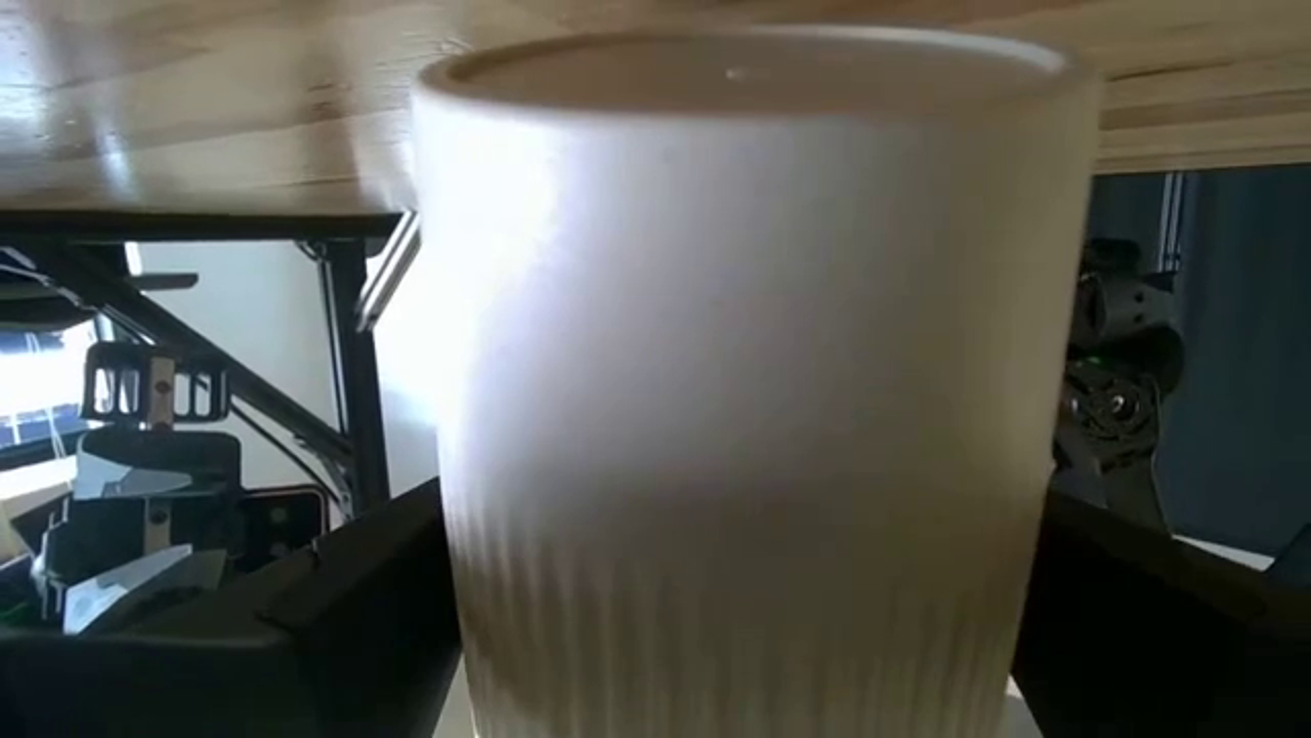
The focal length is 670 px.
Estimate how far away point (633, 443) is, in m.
0.061
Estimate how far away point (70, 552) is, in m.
0.302
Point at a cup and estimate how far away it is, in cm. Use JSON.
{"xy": [752, 214], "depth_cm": 5.2}
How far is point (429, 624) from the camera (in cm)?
8.1
